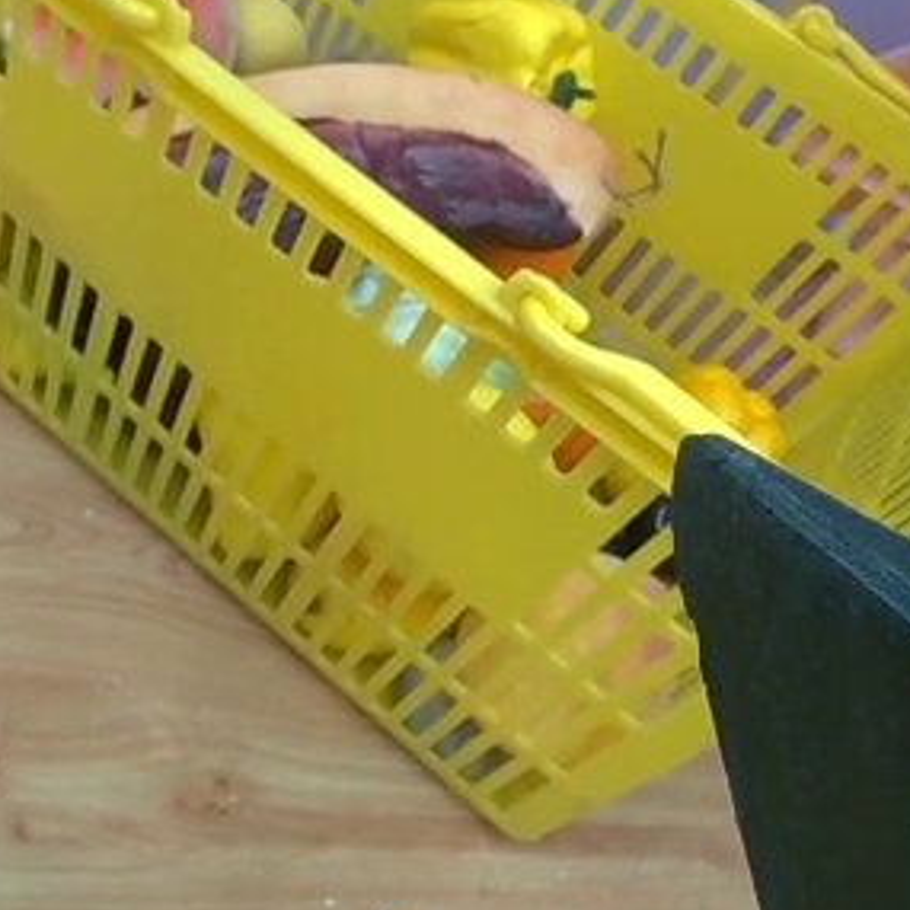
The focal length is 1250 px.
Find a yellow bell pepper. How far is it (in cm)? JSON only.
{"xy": [534, 46], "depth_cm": 57.3}
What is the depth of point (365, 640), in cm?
47.9
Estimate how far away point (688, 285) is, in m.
0.64
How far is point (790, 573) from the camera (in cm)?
11.2
